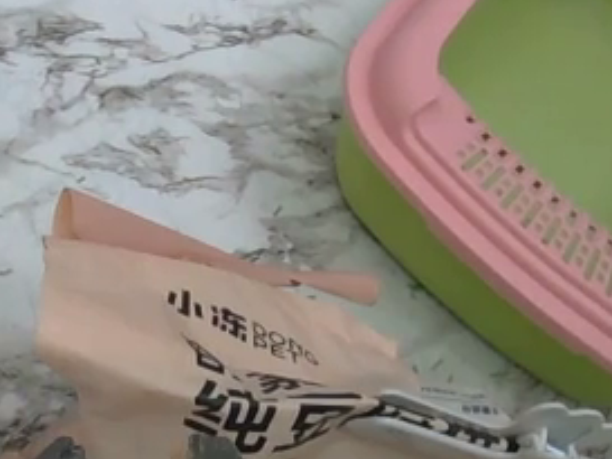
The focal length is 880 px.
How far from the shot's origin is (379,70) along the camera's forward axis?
1.538ft

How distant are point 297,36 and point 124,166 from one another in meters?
0.162

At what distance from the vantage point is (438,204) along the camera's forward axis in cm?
45.0

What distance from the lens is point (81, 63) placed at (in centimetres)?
52.0

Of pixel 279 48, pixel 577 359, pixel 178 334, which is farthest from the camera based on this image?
pixel 279 48

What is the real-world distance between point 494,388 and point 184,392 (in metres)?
0.303

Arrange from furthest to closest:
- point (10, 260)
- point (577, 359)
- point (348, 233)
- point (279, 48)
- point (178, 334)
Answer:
point (279, 48), point (348, 233), point (577, 359), point (10, 260), point (178, 334)

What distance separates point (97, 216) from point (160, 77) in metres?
0.251

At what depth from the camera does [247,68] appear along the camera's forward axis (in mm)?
565

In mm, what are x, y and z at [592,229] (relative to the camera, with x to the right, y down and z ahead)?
(145, 2, 478)

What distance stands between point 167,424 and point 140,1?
36.6 cm

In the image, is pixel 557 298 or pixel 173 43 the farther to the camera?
pixel 173 43

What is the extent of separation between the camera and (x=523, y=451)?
306 mm

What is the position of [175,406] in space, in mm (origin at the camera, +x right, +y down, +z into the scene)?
(-38, 52, 254)

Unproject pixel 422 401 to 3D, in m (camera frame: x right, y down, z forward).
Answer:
(0.039, 0.058, 0.299)

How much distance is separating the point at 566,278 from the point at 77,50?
301 mm

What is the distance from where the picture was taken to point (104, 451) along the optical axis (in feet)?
0.891

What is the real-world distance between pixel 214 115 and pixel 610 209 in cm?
27.2

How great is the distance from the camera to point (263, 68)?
570 mm

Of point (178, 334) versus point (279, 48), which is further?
point (279, 48)

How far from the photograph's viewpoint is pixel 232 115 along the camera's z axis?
1.777 feet

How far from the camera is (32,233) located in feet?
1.491
